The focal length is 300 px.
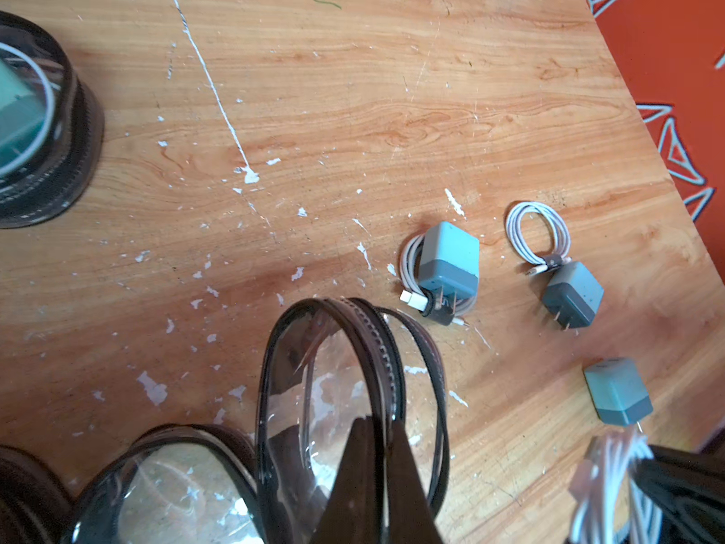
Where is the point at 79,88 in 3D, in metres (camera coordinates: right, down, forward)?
(-0.168, -0.103, 0.193)

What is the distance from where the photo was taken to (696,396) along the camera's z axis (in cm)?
30.7

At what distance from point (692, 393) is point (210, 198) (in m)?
0.499

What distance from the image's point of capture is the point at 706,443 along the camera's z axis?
296mm

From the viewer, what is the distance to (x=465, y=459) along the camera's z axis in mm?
222

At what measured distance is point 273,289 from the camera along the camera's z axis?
0.704 feet

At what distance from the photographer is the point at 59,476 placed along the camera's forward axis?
167 mm

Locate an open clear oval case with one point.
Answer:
(274, 376)

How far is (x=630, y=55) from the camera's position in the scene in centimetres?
46.3

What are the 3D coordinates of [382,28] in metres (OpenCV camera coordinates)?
(0.021, -0.230, 0.301)

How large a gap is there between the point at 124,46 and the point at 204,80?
0.053 meters

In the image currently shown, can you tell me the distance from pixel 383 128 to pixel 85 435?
278mm

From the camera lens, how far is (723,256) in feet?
1.381

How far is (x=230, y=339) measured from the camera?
0.658 feet

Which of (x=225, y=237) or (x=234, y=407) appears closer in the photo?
(x=234, y=407)

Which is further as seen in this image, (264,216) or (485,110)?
(485,110)

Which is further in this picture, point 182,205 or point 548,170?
point 548,170

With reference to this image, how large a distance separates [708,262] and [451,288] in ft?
1.395
